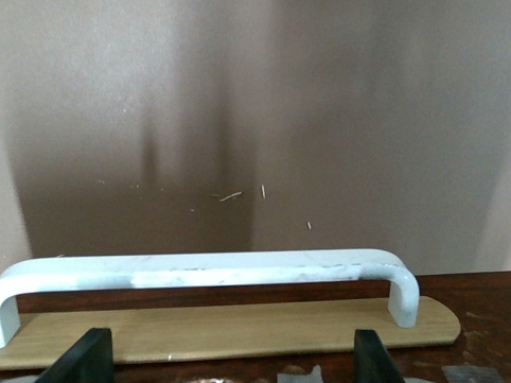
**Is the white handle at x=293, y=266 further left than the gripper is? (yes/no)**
no

